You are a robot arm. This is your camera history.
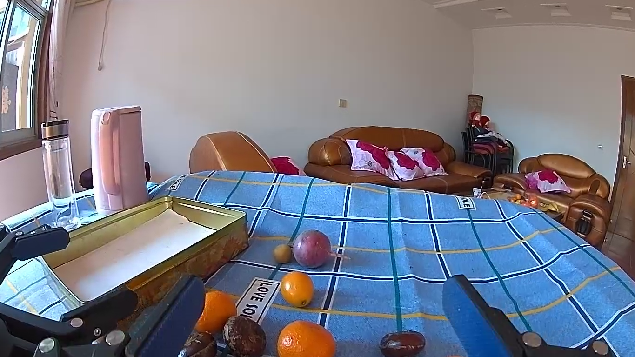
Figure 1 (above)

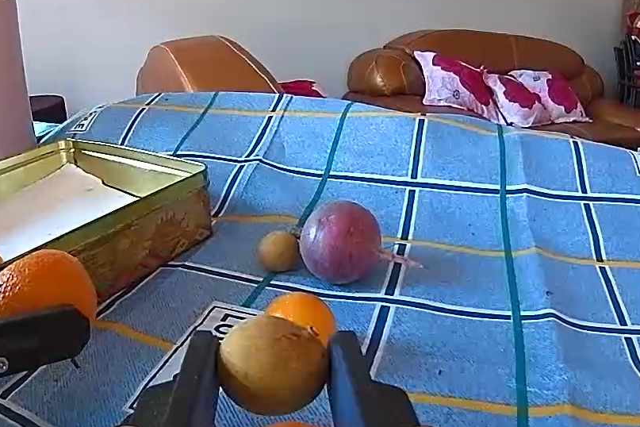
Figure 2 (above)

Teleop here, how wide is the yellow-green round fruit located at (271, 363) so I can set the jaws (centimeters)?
2.6 centimetres

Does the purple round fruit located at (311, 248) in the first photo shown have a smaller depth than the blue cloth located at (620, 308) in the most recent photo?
No

